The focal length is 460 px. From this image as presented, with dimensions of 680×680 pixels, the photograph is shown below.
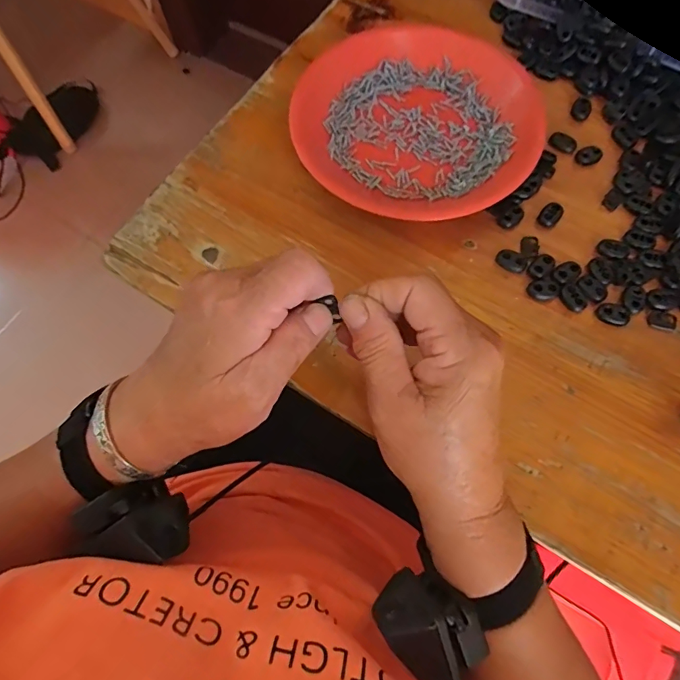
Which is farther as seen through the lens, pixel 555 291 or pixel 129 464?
pixel 555 291

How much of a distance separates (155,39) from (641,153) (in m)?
1.619

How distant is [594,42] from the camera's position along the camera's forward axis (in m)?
0.393

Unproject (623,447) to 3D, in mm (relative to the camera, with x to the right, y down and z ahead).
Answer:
(182, 69, 297)

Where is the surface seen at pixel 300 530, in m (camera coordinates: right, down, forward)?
(-0.026, 0.127, 0.307)

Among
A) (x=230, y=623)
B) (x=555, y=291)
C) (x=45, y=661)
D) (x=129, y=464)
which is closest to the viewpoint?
(x=45, y=661)

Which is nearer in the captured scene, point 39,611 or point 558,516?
point 39,611

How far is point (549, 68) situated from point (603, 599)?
0.602 meters

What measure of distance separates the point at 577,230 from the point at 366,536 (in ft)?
0.903

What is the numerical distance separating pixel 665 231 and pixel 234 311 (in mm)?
332

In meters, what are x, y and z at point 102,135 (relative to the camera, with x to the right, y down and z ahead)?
(-0.737, -0.635, 1.435)

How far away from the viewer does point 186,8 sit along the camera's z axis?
4.710 feet

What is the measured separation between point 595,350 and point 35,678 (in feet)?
1.136

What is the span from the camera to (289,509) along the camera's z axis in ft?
1.083

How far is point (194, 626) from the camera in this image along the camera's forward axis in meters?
0.202

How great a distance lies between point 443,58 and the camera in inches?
15.69

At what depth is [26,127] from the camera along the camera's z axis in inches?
53.32

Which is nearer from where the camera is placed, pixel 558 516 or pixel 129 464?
pixel 129 464

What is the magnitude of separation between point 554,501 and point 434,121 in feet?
1.004

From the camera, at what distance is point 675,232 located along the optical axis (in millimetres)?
343

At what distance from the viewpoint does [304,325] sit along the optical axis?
226 mm

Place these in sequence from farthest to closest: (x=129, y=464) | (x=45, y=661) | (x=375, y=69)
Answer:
(x=375, y=69)
(x=129, y=464)
(x=45, y=661)

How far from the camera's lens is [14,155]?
1.342 meters
